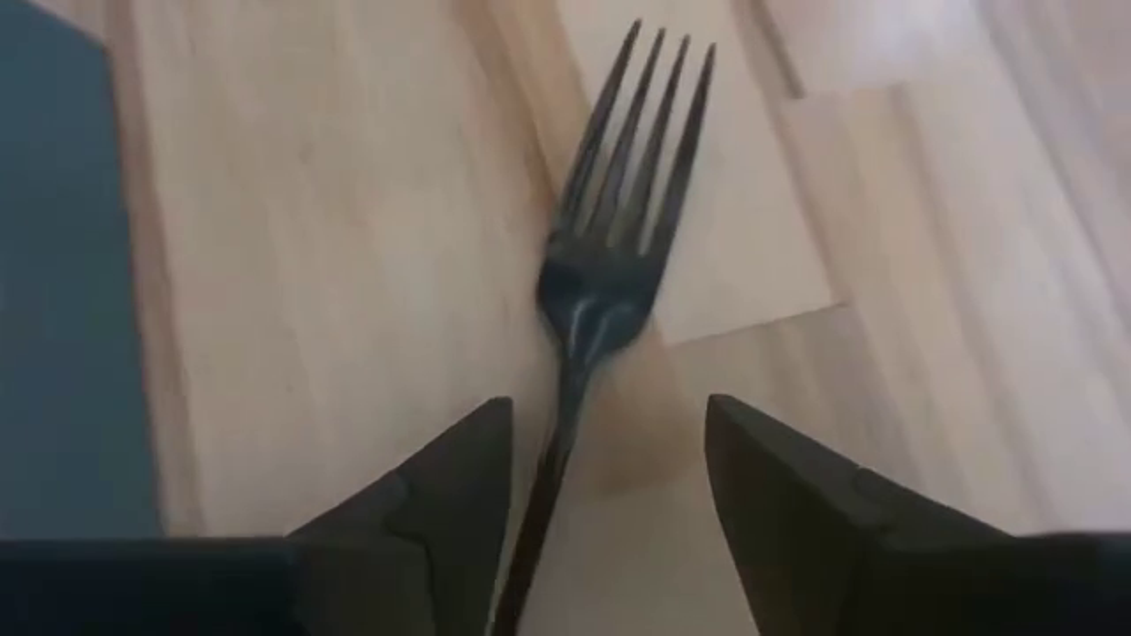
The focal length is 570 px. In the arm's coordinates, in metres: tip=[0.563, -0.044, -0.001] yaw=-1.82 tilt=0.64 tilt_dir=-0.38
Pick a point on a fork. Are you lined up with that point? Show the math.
Fork: pixel (601, 302)
Spot straight below the gripper: (617, 419)
Offset right in the image ≈ -0.003 m
Offset up in the image ≈ 0.021 m
Image right, in the arm's axes = (cos(yaw), sin(yaw)) = (cos(-1.82), sin(-1.82)) = (-0.247, -0.969)
Image up, in the arm's axes = (-sin(yaw), cos(yaw)) = (0.969, -0.247)
Move = offset right × image right + offset up × image up = -0.003 × (-0.247, -0.969) + 0.021 × (0.969, -0.247) = (0.021, -0.002) m
Target = tip + move = (0.563, -0.044) + (0.021, -0.002) = (0.584, -0.046) m
Distance to move = √(0.021² + (-0.002)²) = 0.021 m
Lined up (within 0.02 m)? 0.021 ≥ 0.02, so no
